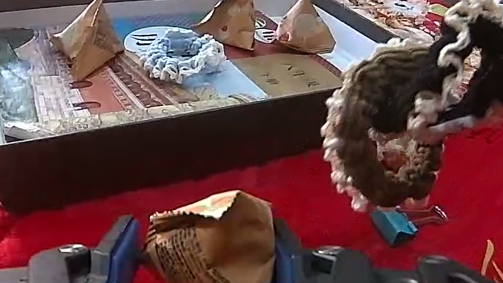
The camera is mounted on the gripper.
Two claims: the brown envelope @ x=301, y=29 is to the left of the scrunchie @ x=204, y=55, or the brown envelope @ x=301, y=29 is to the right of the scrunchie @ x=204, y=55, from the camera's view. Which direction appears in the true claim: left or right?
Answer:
Right
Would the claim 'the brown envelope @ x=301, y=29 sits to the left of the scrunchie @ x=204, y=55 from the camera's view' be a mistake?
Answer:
Yes
